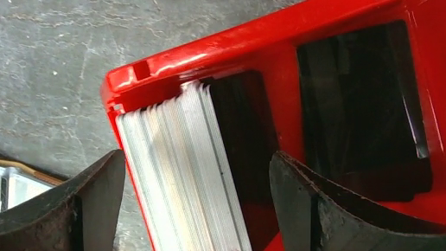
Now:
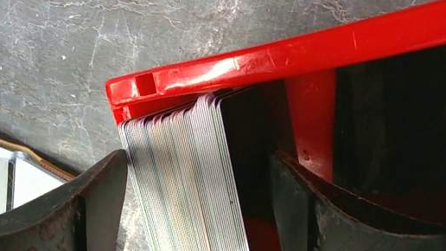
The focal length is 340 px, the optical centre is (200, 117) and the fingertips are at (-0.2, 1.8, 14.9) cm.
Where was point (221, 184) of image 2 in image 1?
[213, 161]
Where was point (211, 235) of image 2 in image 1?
[206, 210]
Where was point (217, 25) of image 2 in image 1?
[194, 31]
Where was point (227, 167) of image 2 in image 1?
[216, 144]
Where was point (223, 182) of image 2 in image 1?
[215, 159]
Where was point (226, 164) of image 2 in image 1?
[216, 142]
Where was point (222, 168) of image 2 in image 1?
[213, 145]
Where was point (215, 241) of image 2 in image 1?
[210, 215]
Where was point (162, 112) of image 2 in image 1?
[154, 102]
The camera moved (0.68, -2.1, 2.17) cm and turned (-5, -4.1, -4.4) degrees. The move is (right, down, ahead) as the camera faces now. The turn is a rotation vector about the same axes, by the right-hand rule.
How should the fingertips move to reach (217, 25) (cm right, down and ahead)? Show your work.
Same point in image 1: (194, 31)
Lens distortion: small
With the camera's turn undone = (194, 31) rotated by (5, 4.1, 4.4) degrees = (226, -1)
Shift in y = -1 - 25 = -26 px
Pixels from centre = -1 - 117 = -118 px
Depth = (focal length * move down - pixels from centre * move ahead) / shift = (340 * (-2.1) - (-118) * 2.17) / (-26) = (-714 - (-256.06)) / (-26) = -457.94 / (-26) = 17.6 cm
Right of the camera = (x - centre x) * depth / focal length = (217 - 200) * 17.6 / 340 = 0.9 cm
Down from the camera = (y - centre y) * depth / focal length = (25 - 117) * 17.6 / 340 = -4.8 cm
From the fingertips = (right, down, depth) - fingertips = (0.9, -4.8, 17.6) - (-0.2, 1.8, 14.9) = (1.1, -6.6, 2.7) cm
Would closing now pinch that exact spot? no
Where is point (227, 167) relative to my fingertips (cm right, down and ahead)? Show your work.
Same point in image 1: (216, 144)
Lens distortion: small
With the camera's turn undone = (216, 144) rotated by (5, 4.1, 4.4) degrees = (239, 116)
Shift in y = 116 - 167 = -51 px
Pixels from centre = 116 - 117 = -1 px
Depth = (focal length * move down - pixels from centre * move ahead) / shift = (340 * (-2.1) - (-1) * 2.17) / (-51) = (-714 - (-2.17)) / (-51) = -711.83 / (-51) = 14.0 cm
Right of the camera = (x - centre x) * depth / focal length = (227 - 200) * 14.0 / 340 = 1.1 cm
Down from the camera = (y - centre y) * depth / focal length = (167 - 117) * 14.0 / 340 = 2.1 cm
From the fingertips = (right, down, depth) - fingertips = (1.1, 2.1, 14.0) - (-0.2, 1.8, 14.9) = (1.3, 0.3, -0.9) cm
Would closing now pinch that exact spot? yes
